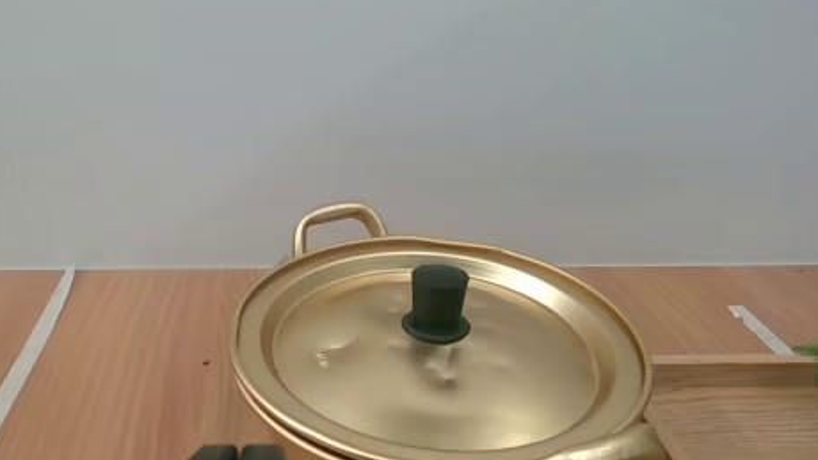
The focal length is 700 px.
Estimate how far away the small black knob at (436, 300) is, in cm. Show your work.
True size ≈ 3.1 cm
Edge pixels: (436, 265), (436, 343)
Size in pixels = 343 − 265 = 78 px
Depth = focal length × true size ÷ size in pixels = 700 × 3.1 ÷ 78 = 27.8 cm
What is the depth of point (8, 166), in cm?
45.3
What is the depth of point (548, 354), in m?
0.278
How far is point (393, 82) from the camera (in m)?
0.434
